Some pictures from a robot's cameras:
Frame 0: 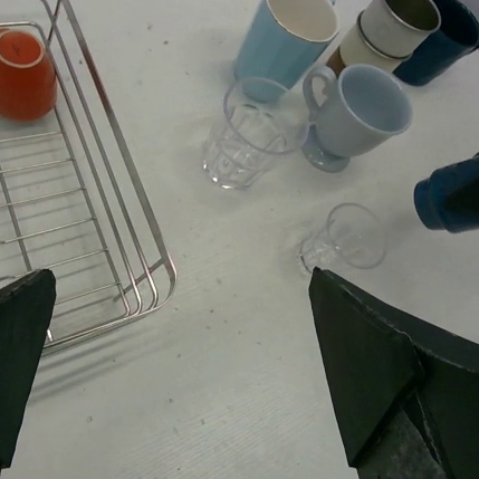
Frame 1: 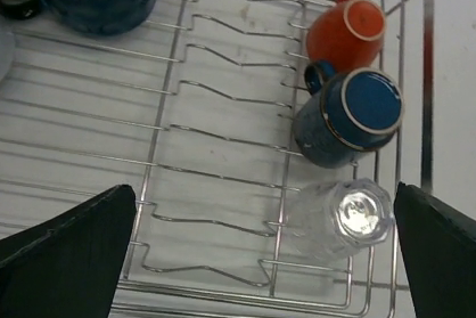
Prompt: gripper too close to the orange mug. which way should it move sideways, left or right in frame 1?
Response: left

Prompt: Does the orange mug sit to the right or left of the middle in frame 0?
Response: left

